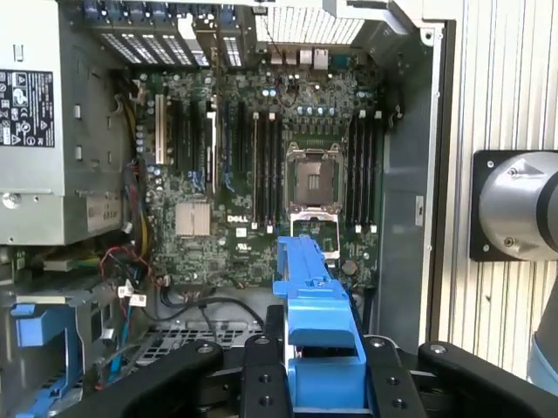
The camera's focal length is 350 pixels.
What's the depth to the motherboard at x=258, y=154?
45.7 centimeters
the motherboard at x=258, y=154, width
31.1 centimeters
